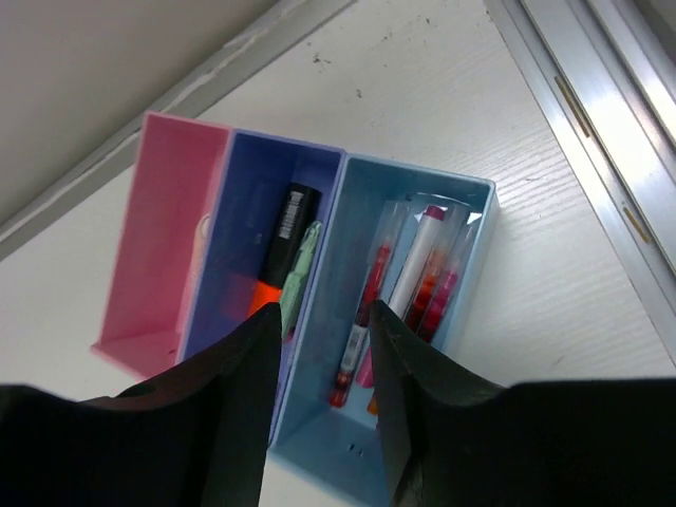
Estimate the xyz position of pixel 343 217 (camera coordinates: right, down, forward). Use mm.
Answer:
(2, -21, 220)

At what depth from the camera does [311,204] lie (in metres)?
0.283

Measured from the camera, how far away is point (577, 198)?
23.1 cm

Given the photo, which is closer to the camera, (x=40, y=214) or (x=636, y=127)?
(x=636, y=127)

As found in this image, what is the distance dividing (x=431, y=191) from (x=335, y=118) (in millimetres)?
94

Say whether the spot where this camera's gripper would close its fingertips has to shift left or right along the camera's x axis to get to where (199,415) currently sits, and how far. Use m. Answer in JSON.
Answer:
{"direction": "left", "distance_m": 0.016}

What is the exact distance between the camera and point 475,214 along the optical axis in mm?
244

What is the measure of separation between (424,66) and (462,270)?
13.4cm

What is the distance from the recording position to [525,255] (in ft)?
0.790

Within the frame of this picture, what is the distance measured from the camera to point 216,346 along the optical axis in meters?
0.102

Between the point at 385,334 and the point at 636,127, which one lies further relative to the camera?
the point at 636,127

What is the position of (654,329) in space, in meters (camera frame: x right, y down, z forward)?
(0.164, 0.038, 0.215)

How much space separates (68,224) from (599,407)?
1.569 feet

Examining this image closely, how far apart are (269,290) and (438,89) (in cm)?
17.2

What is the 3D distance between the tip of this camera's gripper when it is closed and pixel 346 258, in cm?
9.3

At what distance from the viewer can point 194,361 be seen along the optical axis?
0.092m

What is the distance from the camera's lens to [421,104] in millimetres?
268

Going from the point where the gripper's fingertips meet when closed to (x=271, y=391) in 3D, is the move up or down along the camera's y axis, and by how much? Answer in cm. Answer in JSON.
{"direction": "down", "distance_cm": 2.1}

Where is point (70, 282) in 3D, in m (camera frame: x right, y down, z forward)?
(-0.265, 0.026, 0.406)

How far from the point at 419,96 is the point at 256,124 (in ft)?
0.417

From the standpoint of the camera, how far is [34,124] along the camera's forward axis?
0.347 m

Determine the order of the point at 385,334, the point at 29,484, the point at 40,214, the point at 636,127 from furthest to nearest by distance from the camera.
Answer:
the point at 40,214 > the point at 636,127 > the point at 385,334 > the point at 29,484

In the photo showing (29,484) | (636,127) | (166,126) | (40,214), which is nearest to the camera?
(29,484)

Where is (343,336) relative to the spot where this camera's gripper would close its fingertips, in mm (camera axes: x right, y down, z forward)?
(8, 32, 118)

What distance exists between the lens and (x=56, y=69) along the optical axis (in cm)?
30.3

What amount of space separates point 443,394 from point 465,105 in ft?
0.749

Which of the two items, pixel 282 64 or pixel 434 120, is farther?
pixel 282 64
